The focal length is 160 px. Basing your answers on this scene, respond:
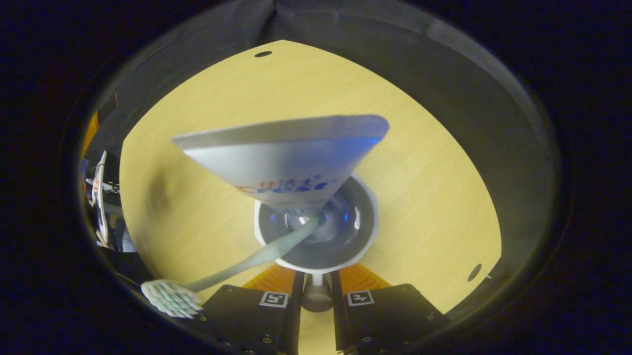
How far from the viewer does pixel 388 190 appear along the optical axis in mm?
185

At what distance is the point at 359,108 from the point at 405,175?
14.2 cm

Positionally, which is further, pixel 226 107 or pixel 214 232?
pixel 226 107

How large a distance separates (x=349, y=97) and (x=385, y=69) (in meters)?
0.219

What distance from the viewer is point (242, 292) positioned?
2.44 inches

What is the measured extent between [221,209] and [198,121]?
19.8 centimetres

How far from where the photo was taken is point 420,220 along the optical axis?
6.83 inches

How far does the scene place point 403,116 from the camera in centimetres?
23.1

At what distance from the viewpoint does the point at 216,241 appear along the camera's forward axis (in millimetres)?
155

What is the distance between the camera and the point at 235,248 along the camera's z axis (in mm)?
154

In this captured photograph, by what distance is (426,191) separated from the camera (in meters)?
0.187

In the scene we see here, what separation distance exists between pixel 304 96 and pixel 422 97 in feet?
0.930

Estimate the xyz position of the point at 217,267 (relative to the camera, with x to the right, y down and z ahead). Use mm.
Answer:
(-128, 126, 143)

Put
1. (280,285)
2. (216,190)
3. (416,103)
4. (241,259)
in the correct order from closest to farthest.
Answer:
(280,285) < (241,259) < (216,190) < (416,103)

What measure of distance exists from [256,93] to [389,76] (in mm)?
335

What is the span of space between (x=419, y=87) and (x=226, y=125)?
418 mm

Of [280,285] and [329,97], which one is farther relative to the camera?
[329,97]

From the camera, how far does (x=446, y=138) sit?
0.227 m

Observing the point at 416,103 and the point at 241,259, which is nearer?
the point at 241,259

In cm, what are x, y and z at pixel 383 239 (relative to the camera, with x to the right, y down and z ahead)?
(8.0, 7.9, 16.5)

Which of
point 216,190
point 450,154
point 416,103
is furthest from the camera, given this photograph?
point 416,103

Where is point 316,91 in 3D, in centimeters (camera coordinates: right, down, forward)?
(0.0, -18.0, 23.6)

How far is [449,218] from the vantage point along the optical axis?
0.175 meters
